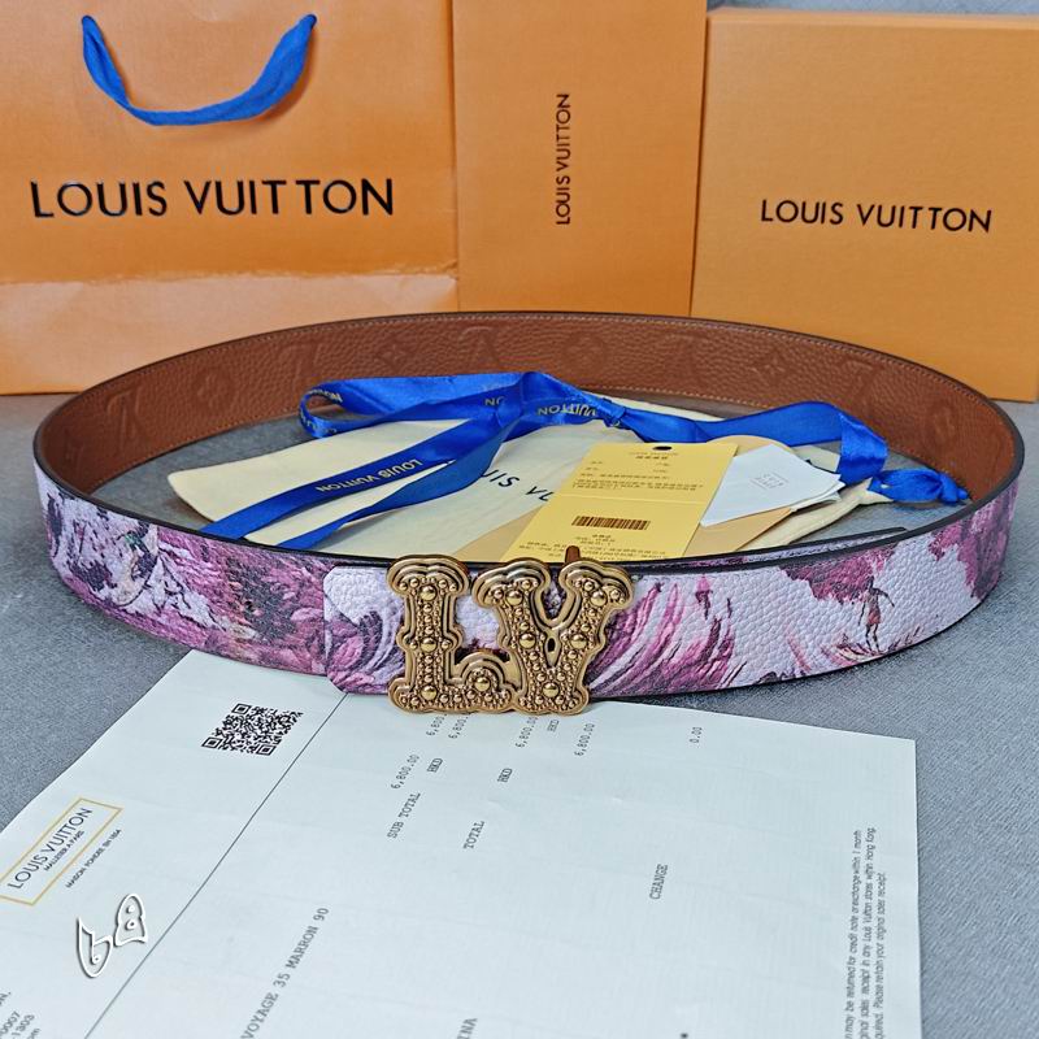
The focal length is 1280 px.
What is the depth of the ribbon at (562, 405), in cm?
50.8
